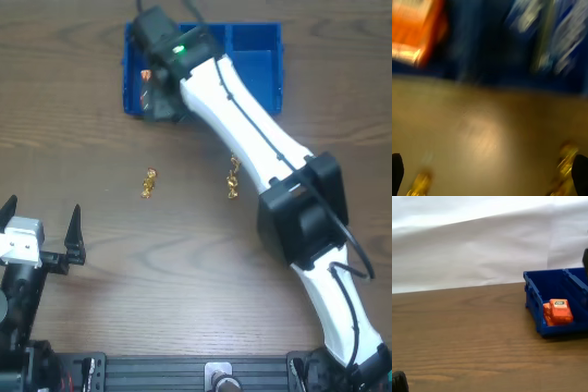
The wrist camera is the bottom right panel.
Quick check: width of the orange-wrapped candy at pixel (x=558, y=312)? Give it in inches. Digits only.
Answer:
1.5
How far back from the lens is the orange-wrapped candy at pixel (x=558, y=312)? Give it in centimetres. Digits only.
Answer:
38.7
